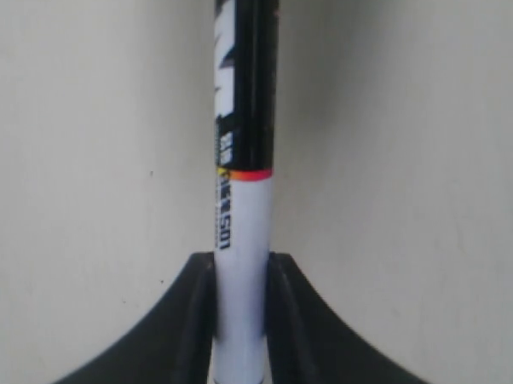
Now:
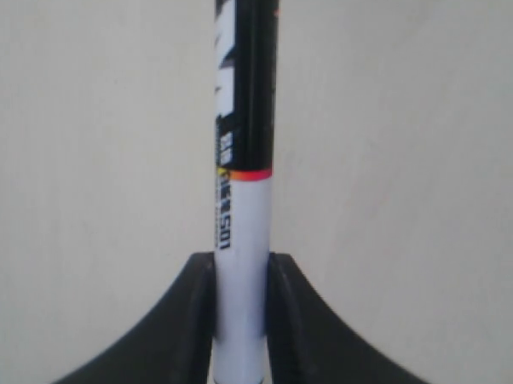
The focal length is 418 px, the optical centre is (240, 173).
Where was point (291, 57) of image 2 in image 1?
[177, 56]
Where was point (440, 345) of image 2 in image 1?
[366, 327]
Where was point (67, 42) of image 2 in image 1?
out of view
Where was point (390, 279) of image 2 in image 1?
[308, 267]
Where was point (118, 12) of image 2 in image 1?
[3, 36]
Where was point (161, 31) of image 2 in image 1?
[48, 49]
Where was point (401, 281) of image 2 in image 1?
[318, 267]
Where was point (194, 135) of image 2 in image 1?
[98, 152]
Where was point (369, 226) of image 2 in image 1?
[279, 216]
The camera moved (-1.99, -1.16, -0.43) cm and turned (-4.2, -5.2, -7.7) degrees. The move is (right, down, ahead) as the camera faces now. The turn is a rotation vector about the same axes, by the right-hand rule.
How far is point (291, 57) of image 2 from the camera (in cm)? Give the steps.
Same point in image 1: (177, 56)
Lens distortion: small
With the camera's turn undone = (177, 56) rotated by (4.2, 5.2, 7.7) degrees = (233, 18)
Shift in x = 233 - 291 = -58 px
Pixels from centre = 233 - 240 = -7 px
Depth = (focal length × move right - pixels from centre × move ahead) / shift = (418 × (-1.99) - (-7) × (-0.43)) / (-58) = (-831.82 - 3.01) / (-58) = -834.83 / (-58) = 14.4 cm
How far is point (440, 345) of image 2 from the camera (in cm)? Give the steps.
Same point in image 1: (366, 327)
Lens distortion: small
With the camera's turn undone = (366, 327) rotated by (4.2, 5.2, 7.7) degrees = (385, 315)
Shift in x = 385 - 440 = -55 px
Pixels from centre = 385 - 240 = 145 px
Depth = (focal length × move right - pixels from centre × move ahead) / shift = (418 × (-1.99) - 145 × (-0.43)) / (-55) = (-831.82 - (-62.35)) / (-55) = -769.47 / (-55) = 14.0 cm
